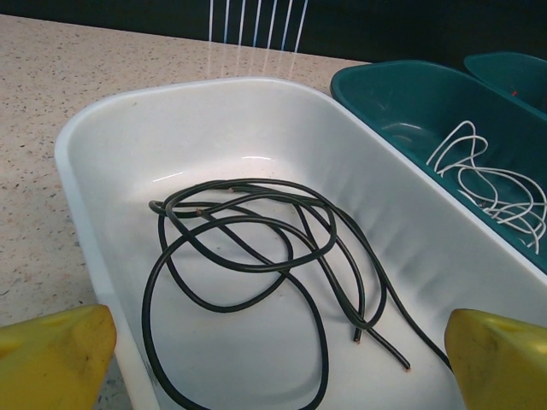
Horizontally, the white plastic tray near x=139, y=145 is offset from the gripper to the left.
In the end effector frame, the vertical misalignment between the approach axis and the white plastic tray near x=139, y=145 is 1.5cm up.
